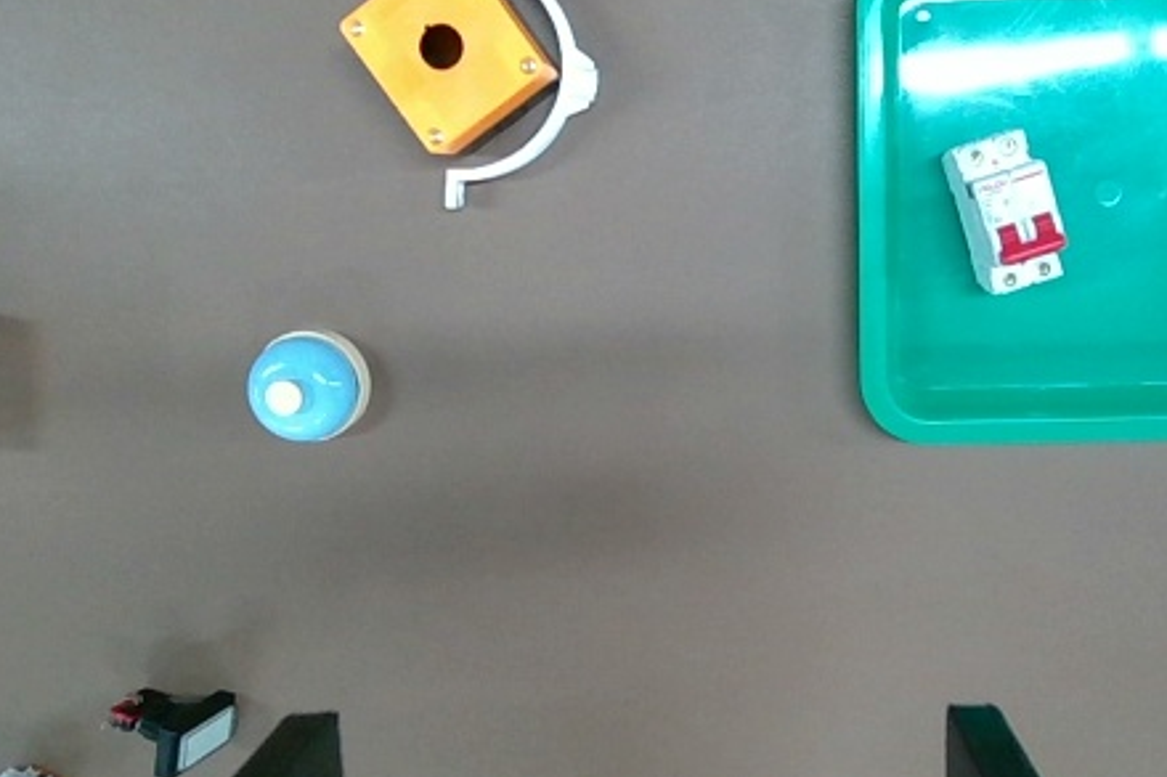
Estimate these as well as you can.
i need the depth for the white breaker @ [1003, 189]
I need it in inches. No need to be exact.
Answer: 19
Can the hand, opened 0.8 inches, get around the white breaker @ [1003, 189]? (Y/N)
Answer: N
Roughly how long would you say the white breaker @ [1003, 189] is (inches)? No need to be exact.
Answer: 3
